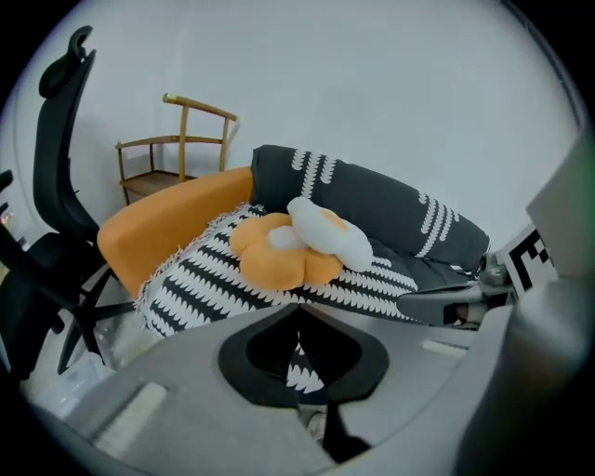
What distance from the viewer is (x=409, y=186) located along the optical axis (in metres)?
0.506

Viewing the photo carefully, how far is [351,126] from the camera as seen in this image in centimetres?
48.8

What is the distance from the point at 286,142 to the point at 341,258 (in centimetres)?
57.1

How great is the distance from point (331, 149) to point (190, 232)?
0.625 m

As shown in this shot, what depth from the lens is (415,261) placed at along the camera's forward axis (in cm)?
52.9

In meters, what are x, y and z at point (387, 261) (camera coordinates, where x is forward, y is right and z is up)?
(0.444, 0.317, -0.084)

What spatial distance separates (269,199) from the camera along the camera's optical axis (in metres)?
0.611

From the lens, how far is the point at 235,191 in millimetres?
492

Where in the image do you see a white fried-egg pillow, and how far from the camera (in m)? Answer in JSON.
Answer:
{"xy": [327, 232], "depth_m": 0.288}

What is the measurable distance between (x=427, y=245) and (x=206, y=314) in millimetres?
870

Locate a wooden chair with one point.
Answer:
(177, 149)

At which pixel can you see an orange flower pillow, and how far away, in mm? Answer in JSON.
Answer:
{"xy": [270, 258], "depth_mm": 282}

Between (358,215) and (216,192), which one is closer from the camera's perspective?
(216,192)

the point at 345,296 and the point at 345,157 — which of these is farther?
the point at 345,157

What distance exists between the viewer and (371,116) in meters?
0.444

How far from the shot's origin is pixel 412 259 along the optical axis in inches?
21.15

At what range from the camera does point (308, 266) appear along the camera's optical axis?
0.980ft

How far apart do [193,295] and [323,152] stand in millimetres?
683

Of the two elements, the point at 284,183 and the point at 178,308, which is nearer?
the point at 178,308

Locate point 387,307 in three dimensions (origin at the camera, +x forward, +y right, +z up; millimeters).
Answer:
(301, 228, -177)
